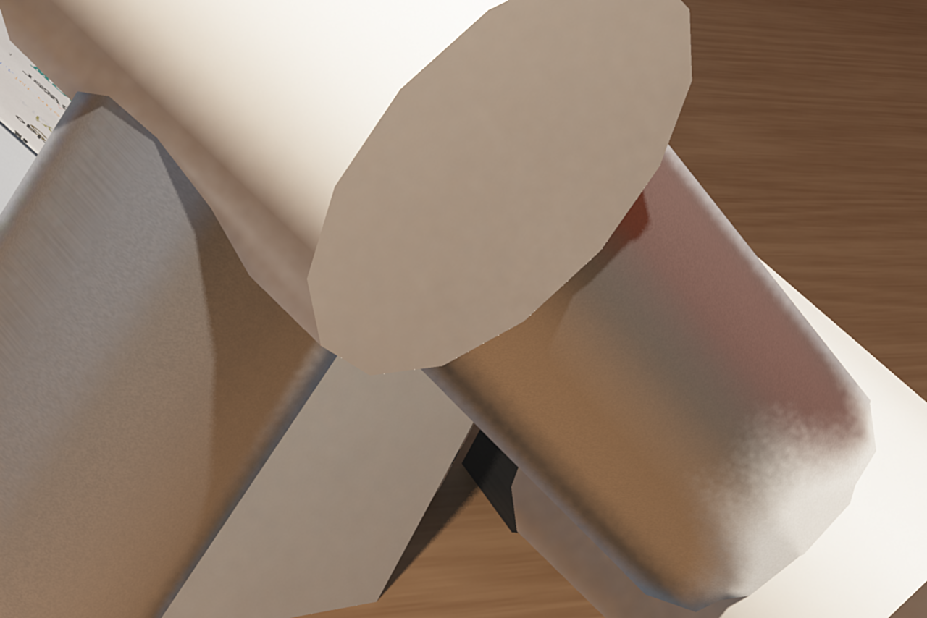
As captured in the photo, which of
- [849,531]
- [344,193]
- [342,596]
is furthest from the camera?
[342,596]

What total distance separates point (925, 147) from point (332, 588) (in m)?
0.880

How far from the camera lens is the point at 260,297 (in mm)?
641

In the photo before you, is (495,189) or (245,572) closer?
(495,189)

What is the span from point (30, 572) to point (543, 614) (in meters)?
0.671

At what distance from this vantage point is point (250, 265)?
2.080 feet

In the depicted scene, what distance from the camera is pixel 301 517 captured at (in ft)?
3.888

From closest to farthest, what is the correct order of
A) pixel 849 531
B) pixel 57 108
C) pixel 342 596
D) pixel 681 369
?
pixel 681 369
pixel 849 531
pixel 57 108
pixel 342 596

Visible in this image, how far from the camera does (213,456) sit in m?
0.660

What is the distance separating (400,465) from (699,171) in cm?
63.6

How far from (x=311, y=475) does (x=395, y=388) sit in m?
0.046

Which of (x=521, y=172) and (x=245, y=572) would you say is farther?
(x=245, y=572)

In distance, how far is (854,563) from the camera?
77.6 cm

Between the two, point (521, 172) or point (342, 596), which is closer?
point (521, 172)

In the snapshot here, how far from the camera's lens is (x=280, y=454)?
3.765ft

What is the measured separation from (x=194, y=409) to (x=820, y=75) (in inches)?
56.33

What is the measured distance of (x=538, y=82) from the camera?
0.620 meters

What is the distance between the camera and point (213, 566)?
1166 mm

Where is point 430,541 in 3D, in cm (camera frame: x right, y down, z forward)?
(-1.4, 9.9, 132.4)

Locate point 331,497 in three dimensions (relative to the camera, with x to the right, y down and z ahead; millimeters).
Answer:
(-51, 72, 1190)

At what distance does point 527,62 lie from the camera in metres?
0.613

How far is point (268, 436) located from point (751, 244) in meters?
1.102

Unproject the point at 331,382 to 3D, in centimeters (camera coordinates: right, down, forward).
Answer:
(-4.8, 2.7, 113.9)
